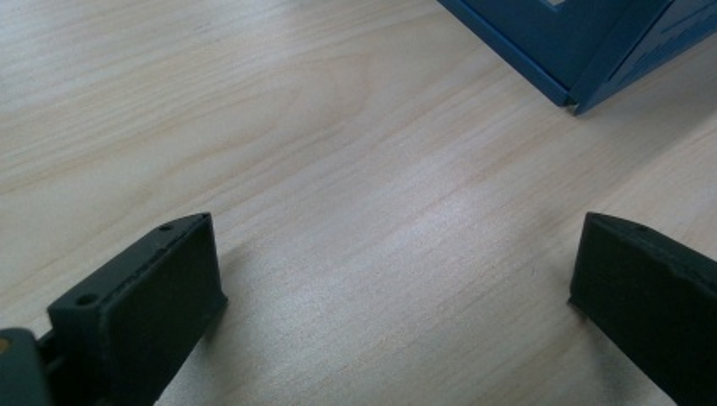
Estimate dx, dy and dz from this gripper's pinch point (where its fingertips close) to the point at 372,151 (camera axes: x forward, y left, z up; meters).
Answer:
(0.001, 0.006, 0.022)

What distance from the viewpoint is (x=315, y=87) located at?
0.413 ft

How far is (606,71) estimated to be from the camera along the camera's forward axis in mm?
105

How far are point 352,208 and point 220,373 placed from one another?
53 mm

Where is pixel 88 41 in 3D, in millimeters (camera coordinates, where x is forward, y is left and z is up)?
(136, 100, 60)

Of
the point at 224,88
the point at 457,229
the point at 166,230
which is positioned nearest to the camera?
the point at 166,230

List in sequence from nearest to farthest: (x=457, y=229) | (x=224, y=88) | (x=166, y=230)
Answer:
(x=166, y=230) < (x=457, y=229) < (x=224, y=88)

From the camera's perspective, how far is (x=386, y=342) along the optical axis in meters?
0.09

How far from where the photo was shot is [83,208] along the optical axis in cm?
10.5

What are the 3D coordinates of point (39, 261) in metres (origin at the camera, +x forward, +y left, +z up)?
(0.097, 0.085, -0.016)

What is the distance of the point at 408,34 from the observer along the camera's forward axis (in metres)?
0.14

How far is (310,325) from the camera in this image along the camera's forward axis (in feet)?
0.30

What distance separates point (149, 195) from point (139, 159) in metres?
0.01

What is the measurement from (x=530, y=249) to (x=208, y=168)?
3.77 inches

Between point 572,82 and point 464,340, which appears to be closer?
point 464,340

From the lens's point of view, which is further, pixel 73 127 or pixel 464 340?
pixel 73 127

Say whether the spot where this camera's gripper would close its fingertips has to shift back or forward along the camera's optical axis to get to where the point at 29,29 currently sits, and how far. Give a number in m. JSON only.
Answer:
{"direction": "forward", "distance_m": 0.026}

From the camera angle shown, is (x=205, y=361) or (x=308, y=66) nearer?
(x=205, y=361)

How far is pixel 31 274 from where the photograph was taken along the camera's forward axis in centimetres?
9.6

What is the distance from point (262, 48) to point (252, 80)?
0.02m

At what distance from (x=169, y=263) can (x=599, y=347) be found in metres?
0.10

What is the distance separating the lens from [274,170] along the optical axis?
111 millimetres

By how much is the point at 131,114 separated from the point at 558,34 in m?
0.14

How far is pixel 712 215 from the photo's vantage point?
0.341ft

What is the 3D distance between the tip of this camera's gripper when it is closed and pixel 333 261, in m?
0.02

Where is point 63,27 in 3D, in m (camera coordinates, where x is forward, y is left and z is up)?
(0.139, 0.113, 0.067)

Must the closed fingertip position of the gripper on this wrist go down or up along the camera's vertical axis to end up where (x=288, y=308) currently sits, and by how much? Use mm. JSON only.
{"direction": "down", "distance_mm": 20}
